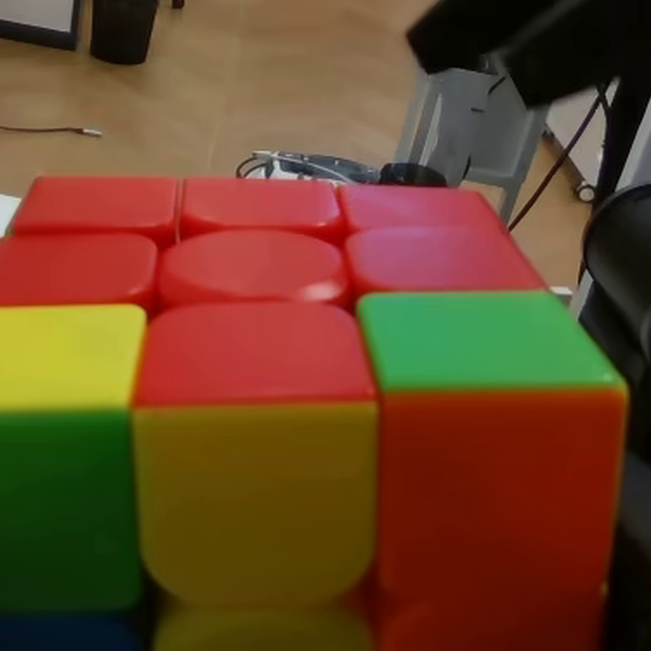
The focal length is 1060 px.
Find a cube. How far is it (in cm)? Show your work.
Position in the image: (257, 415)
Endpoints: (255, 302), (255, 606)
Apparent size = 606 - 302 = 304 px
Physical size ≈ 2.4 cm
Depth = focal length * physical size / apparent size = 1060 * 2.4 / 304 = 8.4 cm
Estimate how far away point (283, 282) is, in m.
0.10
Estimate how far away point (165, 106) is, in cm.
285.3
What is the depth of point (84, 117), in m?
2.69
